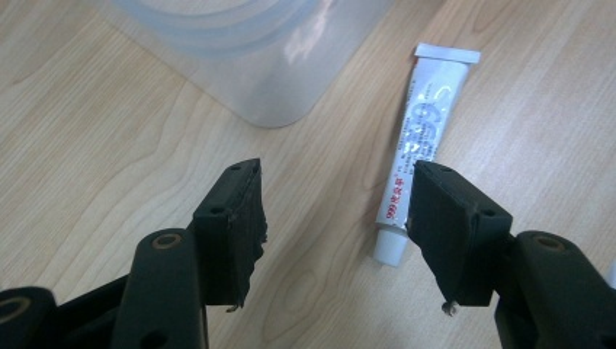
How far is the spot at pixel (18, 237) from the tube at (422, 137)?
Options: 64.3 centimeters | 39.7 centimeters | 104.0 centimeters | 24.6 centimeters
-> 24.6 centimeters
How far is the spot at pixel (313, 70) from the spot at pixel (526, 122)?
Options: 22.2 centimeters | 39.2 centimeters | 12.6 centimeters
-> 12.6 centimeters
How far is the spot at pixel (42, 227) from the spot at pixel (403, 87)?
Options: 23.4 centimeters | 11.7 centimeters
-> 23.4 centimeters
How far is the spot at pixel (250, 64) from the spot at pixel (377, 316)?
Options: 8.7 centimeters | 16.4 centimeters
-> 16.4 centimeters
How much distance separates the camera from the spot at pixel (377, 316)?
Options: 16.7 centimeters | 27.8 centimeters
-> 16.7 centimeters
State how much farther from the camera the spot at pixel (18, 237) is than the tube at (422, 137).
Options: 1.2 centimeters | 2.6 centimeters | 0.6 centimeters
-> 2.6 centimeters
